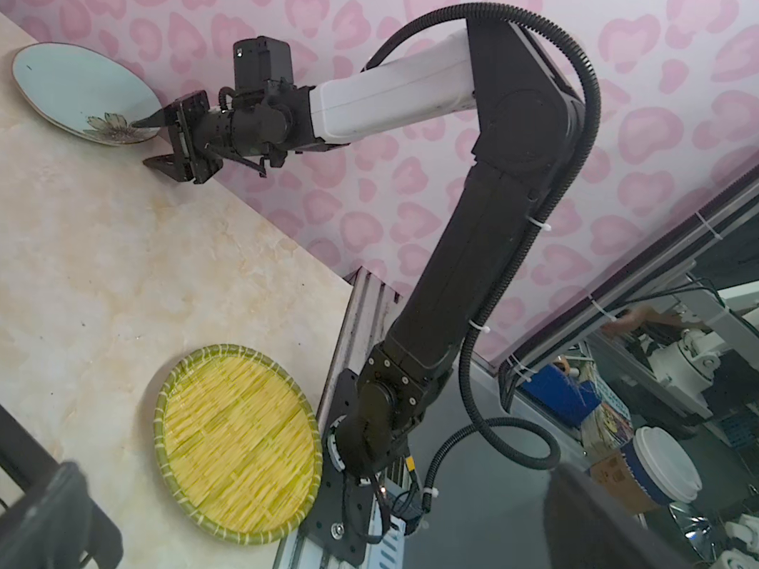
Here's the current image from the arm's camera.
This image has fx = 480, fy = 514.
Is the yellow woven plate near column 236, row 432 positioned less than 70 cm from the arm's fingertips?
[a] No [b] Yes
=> [b] Yes
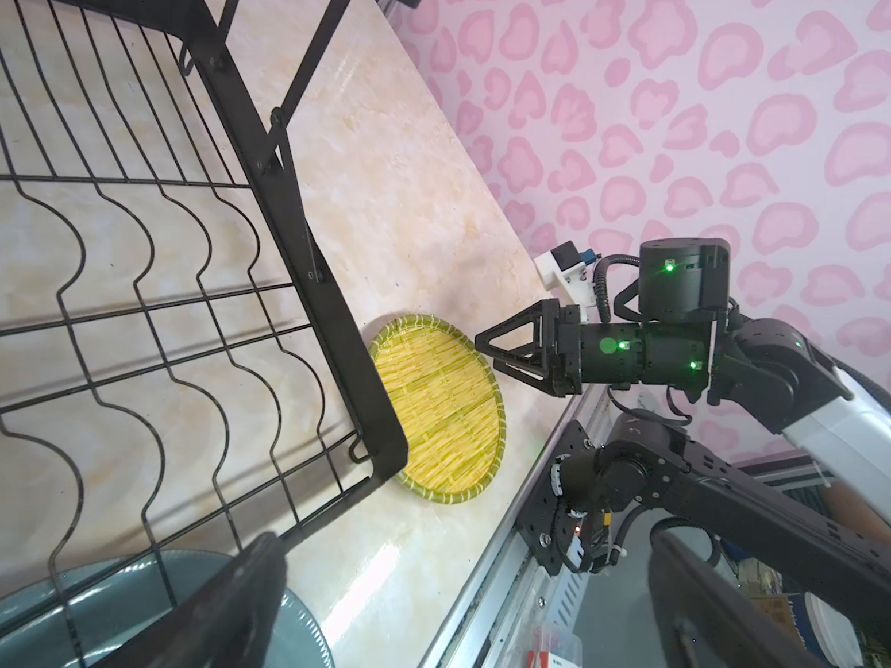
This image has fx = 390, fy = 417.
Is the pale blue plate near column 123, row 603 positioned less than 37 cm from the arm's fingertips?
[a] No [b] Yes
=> [b] Yes
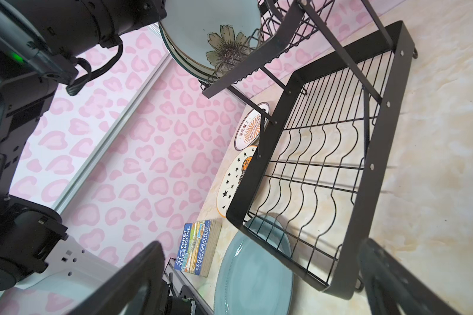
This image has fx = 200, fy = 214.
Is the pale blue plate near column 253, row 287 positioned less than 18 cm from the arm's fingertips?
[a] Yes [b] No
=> [b] No
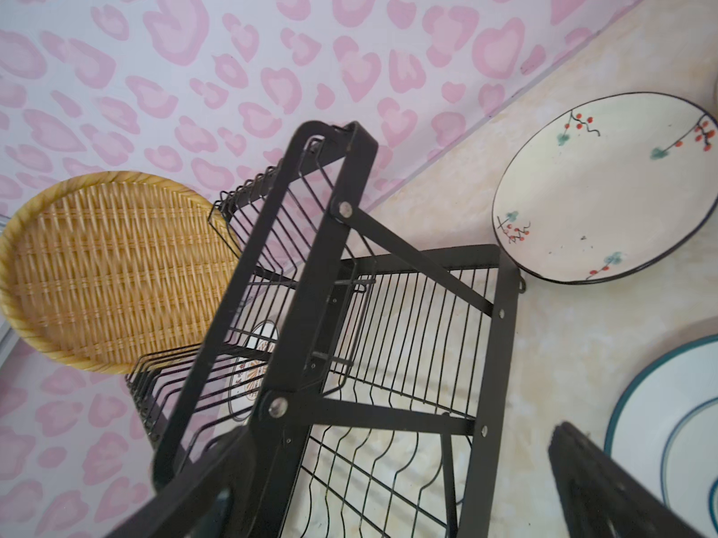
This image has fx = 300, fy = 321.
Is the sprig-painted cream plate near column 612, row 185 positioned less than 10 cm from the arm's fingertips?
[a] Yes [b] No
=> [b] No
